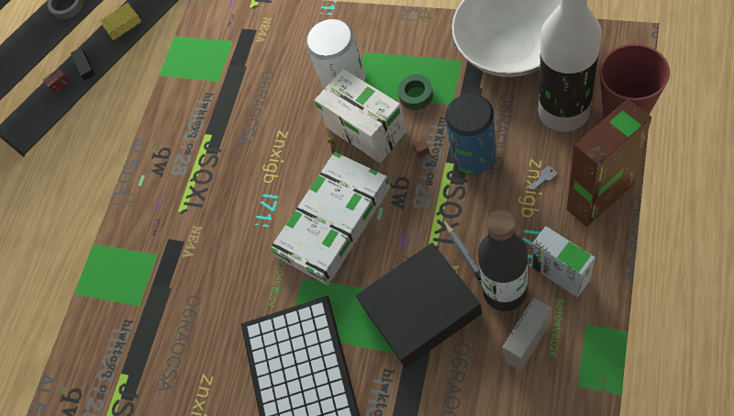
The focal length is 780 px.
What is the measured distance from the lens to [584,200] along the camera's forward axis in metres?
1.022

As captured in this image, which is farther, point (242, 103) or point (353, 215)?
point (242, 103)

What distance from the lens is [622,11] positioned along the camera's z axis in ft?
7.069

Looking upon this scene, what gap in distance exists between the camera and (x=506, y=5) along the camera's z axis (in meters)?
1.244

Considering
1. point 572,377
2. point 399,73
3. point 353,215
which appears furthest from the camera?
point 399,73

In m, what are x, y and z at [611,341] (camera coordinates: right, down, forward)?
(0.319, 0.174, 1.010)

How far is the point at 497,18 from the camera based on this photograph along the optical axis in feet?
4.095

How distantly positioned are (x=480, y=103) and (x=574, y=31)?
6.26 inches

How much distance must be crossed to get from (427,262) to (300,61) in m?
0.443

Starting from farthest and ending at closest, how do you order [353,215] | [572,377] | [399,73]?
1. [399,73]
2. [353,215]
3. [572,377]

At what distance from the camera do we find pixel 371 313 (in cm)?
103.8

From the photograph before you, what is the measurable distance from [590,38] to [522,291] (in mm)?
333

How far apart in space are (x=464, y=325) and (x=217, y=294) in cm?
36.4

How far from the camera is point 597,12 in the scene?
2168 millimetres

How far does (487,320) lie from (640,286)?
2.979ft

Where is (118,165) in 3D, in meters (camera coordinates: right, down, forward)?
(-0.716, -0.122, 2.239)

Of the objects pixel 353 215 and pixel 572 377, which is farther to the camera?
pixel 353 215

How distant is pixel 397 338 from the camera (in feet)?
3.337

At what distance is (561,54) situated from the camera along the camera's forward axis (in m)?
0.988

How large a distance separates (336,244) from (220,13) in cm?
52.6

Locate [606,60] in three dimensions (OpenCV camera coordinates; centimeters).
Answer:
(33.0, -20.4, 107.2)

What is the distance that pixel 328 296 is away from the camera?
110.7 cm
